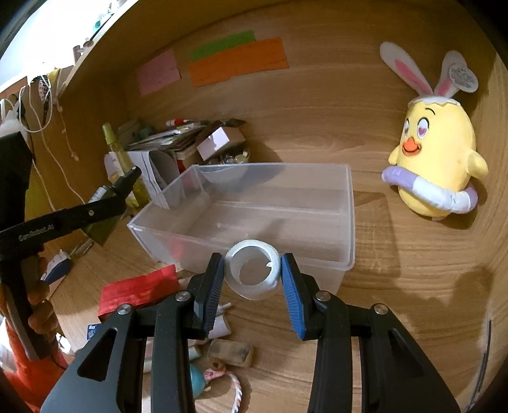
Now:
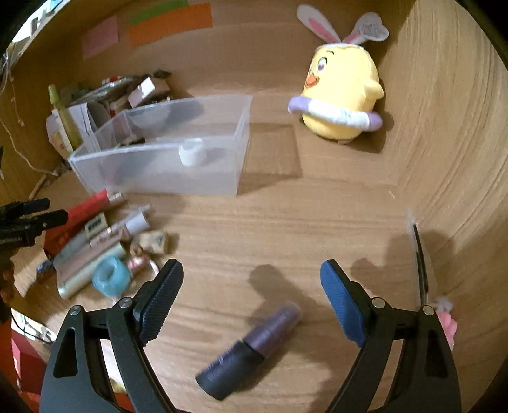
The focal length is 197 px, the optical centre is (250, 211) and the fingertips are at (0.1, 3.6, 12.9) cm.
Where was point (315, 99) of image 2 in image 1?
[421, 177]
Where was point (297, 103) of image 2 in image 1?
[398, 177]
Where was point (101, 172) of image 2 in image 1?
[169, 246]
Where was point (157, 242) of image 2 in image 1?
[240, 356]
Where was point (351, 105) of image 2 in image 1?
[454, 185]
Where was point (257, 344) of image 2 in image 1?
out of view
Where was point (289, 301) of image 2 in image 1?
out of view
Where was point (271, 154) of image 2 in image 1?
[368, 241]
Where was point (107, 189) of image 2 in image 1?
[176, 265]
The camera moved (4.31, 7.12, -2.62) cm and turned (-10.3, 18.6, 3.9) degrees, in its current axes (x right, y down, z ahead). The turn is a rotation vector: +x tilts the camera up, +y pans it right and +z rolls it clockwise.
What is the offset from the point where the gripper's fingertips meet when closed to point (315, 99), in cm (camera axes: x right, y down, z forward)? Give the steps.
Same point in image 1: (421, 177)
Lens distortion: too large to triangulate
Depth ≈ 23.4 cm
Right of the camera ≈ 9.2 cm
Down from the camera ≈ -15.7 cm
From the fingertips = (right, down, depth) - fingertips = (9.2, -15.7, 23.4) - (0.1, 3.6, 12.9) = (9.1, -19.3, 10.5) cm
Between the fingers? no
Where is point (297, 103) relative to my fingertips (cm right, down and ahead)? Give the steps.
Same point in image 1: (398, 177)
Lens distortion: too large to triangulate
Depth ≈ 25.8 cm
Right of the camera ≈ 7.2 cm
Down from the camera ≈ -16.3 cm
From the fingertips = (right, down, depth) - fingertips = (7.2, -16.3, 25.8) - (0.1, 3.6, 12.9) = (7.1, -19.9, 12.9) cm
Between the fingers? no
